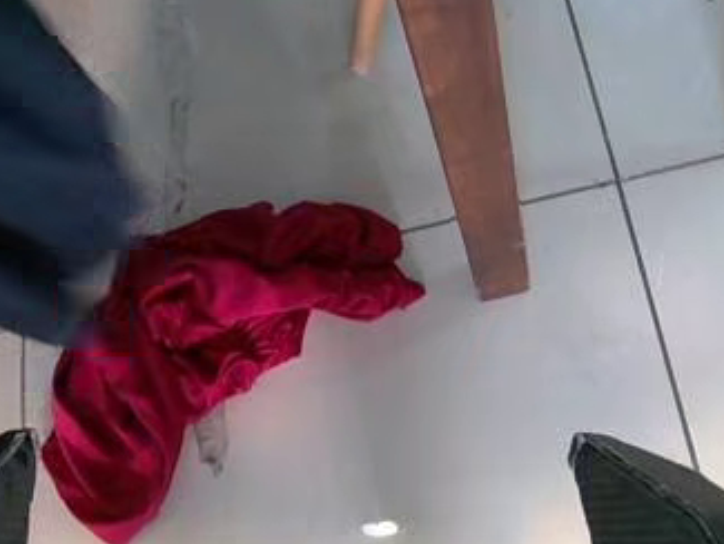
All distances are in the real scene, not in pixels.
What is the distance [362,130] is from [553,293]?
0.837 feet

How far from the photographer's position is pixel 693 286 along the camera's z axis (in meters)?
0.754

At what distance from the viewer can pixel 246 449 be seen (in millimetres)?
783

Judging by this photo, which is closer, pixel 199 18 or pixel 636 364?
pixel 636 364

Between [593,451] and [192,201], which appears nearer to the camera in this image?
[593,451]

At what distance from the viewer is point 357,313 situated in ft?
2.596

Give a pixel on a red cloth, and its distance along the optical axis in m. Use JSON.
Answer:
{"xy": [192, 360], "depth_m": 0.782}

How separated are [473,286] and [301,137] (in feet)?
0.803

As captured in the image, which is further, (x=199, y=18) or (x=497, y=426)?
(x=199, y=18)

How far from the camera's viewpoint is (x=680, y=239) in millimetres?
772

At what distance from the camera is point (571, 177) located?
2.670 feet

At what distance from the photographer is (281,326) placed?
79.1 cm

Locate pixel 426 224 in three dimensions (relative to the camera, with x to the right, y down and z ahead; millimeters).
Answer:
(56, -42, 836)

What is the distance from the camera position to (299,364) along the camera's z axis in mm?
806

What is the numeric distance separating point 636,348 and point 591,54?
0.929 feet

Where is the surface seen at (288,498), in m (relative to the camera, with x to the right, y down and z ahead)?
(-0.064, 0.196, 0.755)

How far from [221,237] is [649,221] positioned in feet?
1.203

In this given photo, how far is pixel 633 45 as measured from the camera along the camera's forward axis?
854mm
